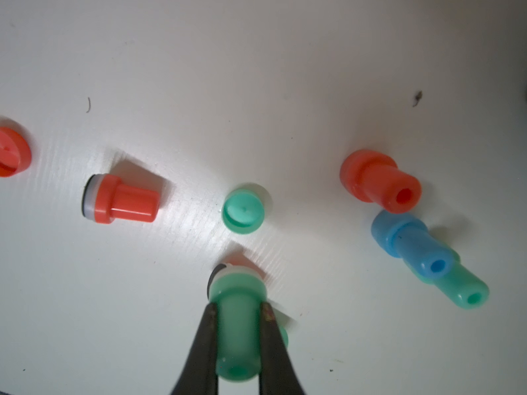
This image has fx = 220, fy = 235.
- On screen, is the green cap seen at (243, 208) positioned down or up compared with the green stamp?
(1) up (2) down
- (1)
- Is the green cap seen at (243, 208) too broad to fit between fingers with a 6.3 cm opening?
(1) No (2) Yes
- (1)
- in terms of distance from the camera, is the green stamp farther or closer than the green cap seen at (243, 208)?
(1) farther (2) closer
- (2)
